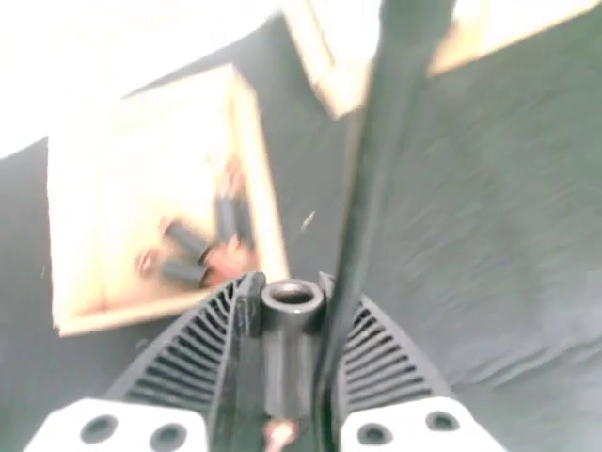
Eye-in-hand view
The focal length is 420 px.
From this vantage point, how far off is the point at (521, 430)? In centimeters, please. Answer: 23.5 cm
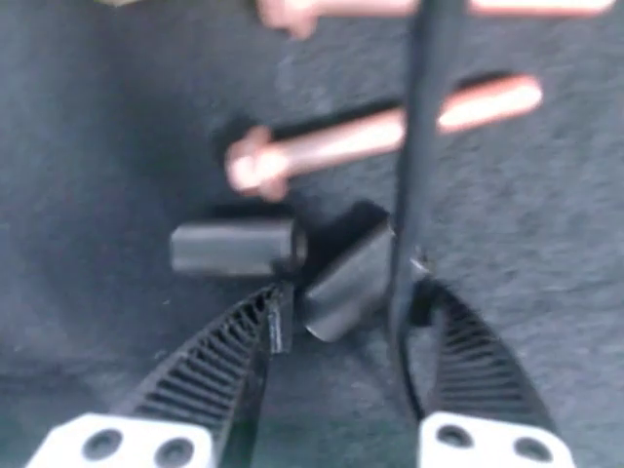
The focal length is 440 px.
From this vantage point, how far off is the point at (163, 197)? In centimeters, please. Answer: 13.8 cm
